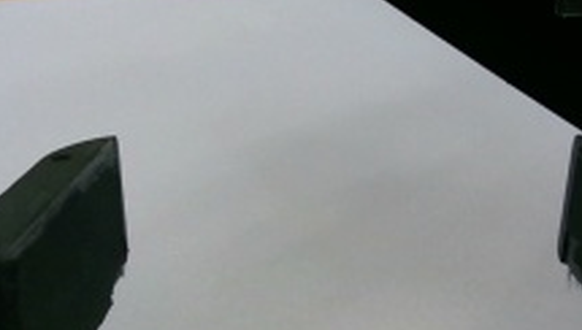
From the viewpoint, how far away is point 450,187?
16.50 inches

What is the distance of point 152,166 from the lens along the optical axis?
35.1cm

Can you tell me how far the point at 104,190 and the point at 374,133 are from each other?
0.38 m

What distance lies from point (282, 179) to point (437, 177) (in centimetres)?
12.2

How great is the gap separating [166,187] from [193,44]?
167mm

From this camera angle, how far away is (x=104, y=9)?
1.531 feet

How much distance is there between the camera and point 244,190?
35.7 centimetres

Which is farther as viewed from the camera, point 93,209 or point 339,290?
point 339,290

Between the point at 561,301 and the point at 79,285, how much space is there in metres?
0.36

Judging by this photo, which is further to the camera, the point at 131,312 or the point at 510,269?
the point at 510,269

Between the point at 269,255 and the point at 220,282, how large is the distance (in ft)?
0.12

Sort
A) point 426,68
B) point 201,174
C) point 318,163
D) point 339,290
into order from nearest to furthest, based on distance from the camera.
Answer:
point 339,290
point 201,174
point 318,163
point 426,68

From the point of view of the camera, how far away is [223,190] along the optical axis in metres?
0.35

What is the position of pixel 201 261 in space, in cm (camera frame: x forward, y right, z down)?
(30.9, -4.6, 4.9)

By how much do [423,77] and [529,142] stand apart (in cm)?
10.9

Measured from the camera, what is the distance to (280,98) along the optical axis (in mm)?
444

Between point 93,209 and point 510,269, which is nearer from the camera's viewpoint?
point 93,209

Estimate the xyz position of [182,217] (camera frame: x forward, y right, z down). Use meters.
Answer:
(0.327, -0.059, 0.029)

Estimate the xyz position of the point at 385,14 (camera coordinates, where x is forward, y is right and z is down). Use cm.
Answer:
(62.3, 10.2, -16.2)

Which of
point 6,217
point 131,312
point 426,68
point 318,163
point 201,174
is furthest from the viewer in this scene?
point 426,68

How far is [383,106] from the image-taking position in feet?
1.57

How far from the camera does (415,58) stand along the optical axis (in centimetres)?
56.2

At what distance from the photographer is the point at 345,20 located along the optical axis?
1.917 feet
